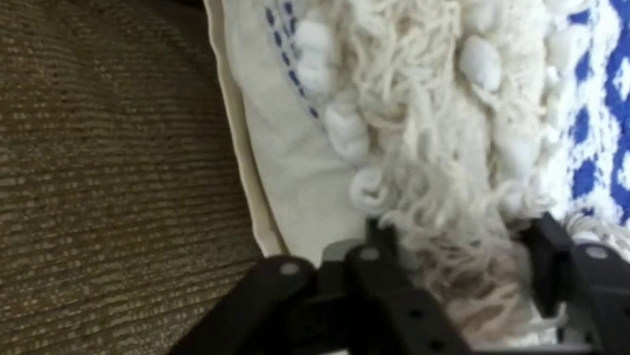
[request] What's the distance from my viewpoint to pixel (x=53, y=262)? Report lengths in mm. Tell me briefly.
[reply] The range from the camera to pixel (x=53, y=262) is 170 millimetres.
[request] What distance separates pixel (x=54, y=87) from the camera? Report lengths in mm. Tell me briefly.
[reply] The camera depth at pixel (x=54, y=87) is 189 millimetres.
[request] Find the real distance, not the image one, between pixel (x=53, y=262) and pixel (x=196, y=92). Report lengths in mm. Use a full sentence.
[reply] The vector from pixel (x=53, y=262) to pixel (x=196, y=92) has a length of 90 millimetres.
